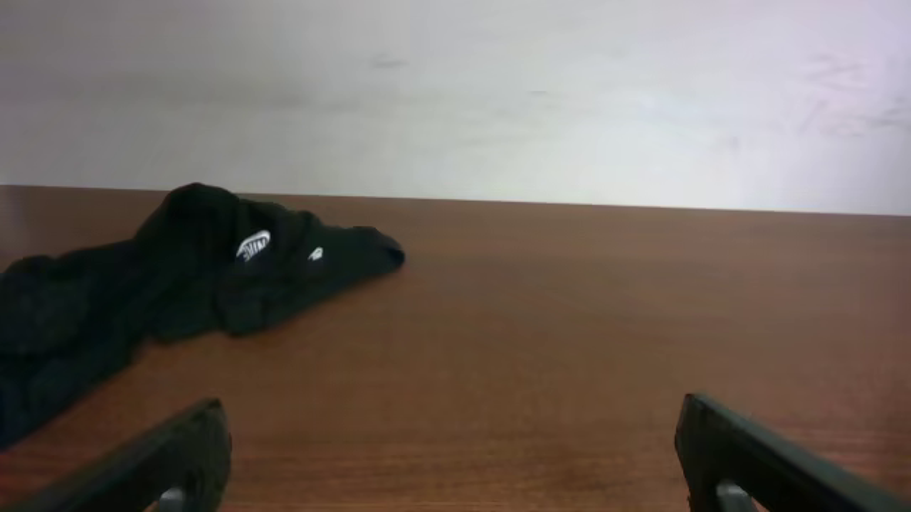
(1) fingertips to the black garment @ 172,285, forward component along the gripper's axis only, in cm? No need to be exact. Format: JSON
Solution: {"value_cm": 27}
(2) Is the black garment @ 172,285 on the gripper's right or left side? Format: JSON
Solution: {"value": "left"}
